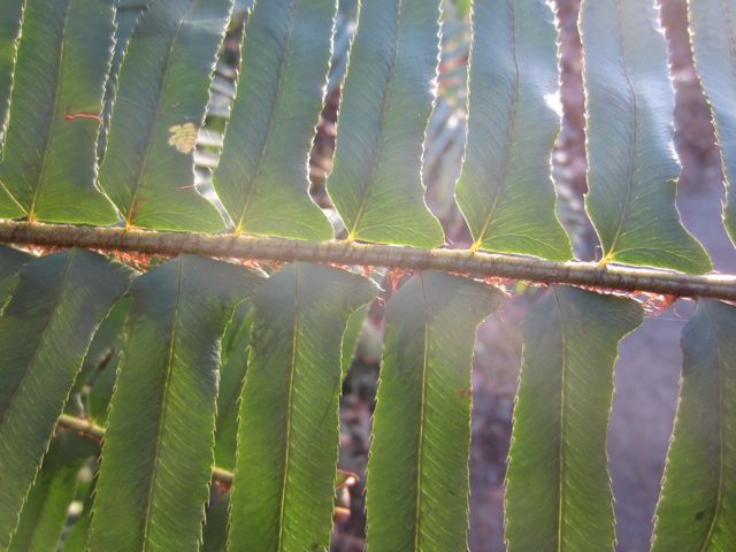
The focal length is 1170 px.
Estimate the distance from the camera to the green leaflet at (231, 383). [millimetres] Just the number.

154

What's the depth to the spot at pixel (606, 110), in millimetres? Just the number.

139

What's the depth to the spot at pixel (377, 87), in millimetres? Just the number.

137

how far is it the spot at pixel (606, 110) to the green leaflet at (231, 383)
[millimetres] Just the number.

59

